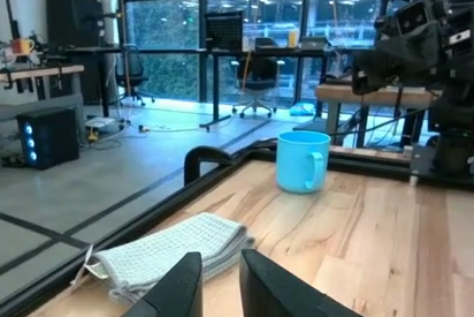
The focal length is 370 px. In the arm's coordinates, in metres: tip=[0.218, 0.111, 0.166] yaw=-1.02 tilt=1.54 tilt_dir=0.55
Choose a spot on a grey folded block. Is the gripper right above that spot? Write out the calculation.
Grey folded block: at (169, 250)
Where the gripper would land: below the picture
Offset right in the picture ≈ -0.029 m
Offset up in the picture ≈ 0.287 m
Picture right, in the arm's axes = (cos(yaw), sin(yaw)) = (cos(-1.02), sin(-1.02)) = (0.523, -0.852)
Picture up, in the arm's axes = (-sin(yaw), cos(yaw)) = (0.852, 0.523)
Move = offset right × picture right + offset up × picture up = -0.029 × (0.523, -0.852) + 0.287 × (0.852, 0.523) = (0.229, 0.175) m
New position = tip + move = (0.218, 0.111) + (0.229, 0.175) = (0.447, 0.286) m
Length of the move = √(0.229² + 0.175²) = 0.288 m
Lined up (within 0.02 m)? 0.288 ≥ 0.02, so no
